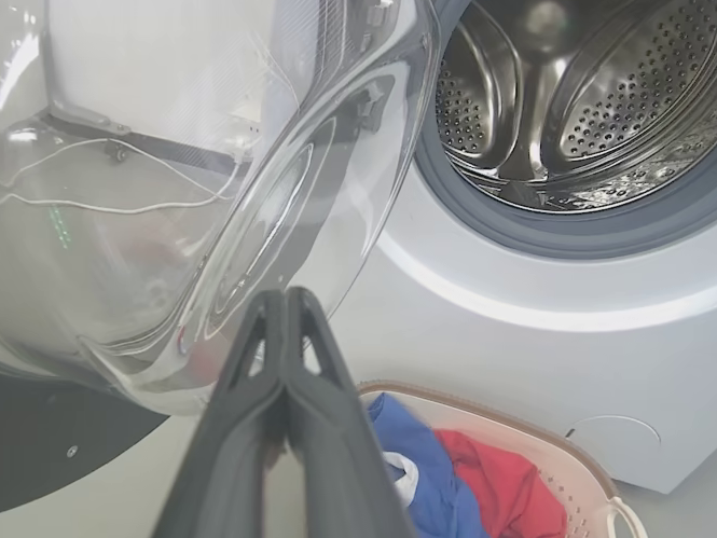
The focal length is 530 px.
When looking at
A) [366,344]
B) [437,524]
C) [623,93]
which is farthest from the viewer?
[623,93]

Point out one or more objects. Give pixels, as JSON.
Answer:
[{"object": "bowl", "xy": [129, 129]}]

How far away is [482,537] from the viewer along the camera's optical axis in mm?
528

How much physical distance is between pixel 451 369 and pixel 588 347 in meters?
0.155

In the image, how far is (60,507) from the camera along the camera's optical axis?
1.836 ft

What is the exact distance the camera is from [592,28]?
78.2 cm

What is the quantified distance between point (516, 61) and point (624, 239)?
0.394m

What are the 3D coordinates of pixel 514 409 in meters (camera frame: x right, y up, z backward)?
(0.194, -0.175, -0.683)

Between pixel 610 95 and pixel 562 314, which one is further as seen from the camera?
pixel 610 95

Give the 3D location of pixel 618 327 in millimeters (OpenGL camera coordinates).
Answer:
(276, -62, -590)

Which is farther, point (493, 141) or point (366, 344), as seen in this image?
point (493, 141)

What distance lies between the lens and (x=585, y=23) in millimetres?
781

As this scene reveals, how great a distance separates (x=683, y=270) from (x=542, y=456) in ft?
0.800

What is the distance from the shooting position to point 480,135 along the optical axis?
2.945 feet

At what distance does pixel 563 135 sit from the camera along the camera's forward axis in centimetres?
87.6

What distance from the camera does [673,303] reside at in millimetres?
575

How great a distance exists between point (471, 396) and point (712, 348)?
10.28 inches

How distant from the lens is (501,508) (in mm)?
547
